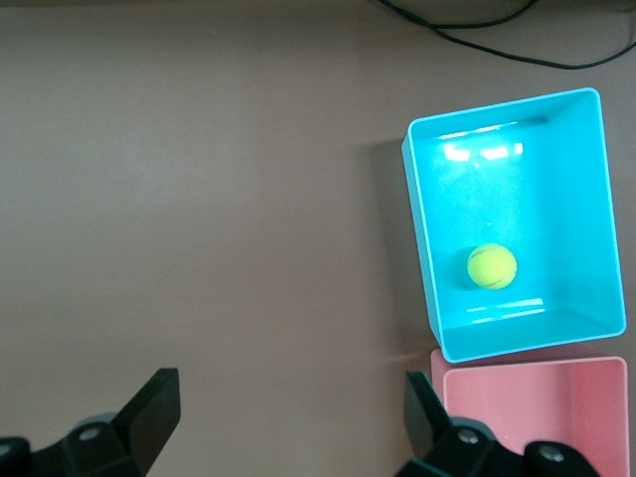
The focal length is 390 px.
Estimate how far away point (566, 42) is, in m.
0.564
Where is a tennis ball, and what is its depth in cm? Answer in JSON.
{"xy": [491, 263], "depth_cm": 53.1}
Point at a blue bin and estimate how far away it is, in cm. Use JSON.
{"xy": [509, 174], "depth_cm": 58.3}
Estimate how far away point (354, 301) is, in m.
0.601
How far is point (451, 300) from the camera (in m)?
0.601
